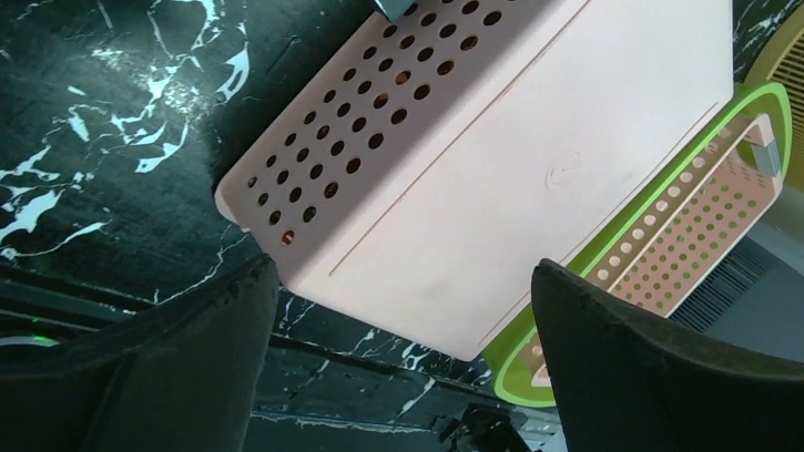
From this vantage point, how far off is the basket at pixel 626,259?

Approx. 40.6 cm

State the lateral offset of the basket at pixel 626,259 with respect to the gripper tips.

18.5 cm to the right

